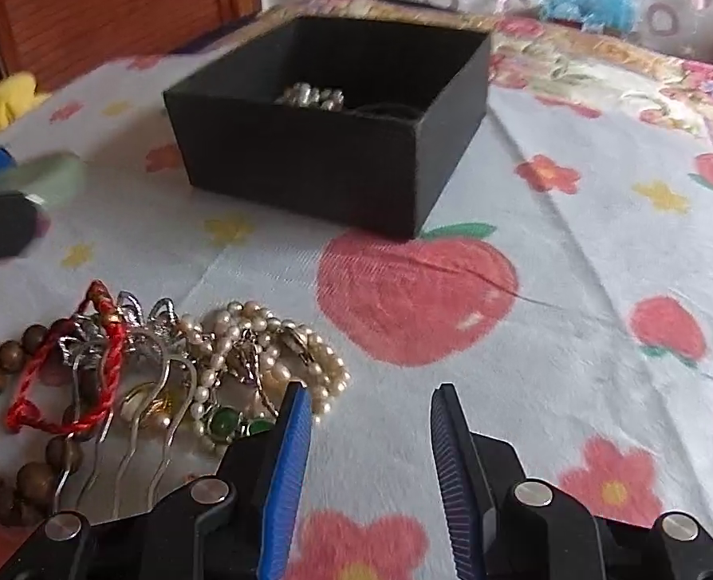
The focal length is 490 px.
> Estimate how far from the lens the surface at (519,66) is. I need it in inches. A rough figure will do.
approximately 40 inches
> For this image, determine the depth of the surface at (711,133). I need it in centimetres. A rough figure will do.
approximately 81 centimetres
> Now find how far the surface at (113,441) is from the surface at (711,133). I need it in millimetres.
approximately 1137 millimetres
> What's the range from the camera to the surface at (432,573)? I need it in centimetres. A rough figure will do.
approximately 12 centimetres
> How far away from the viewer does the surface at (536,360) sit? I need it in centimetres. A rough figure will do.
approximately 16 centimetres
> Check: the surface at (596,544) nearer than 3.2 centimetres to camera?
no
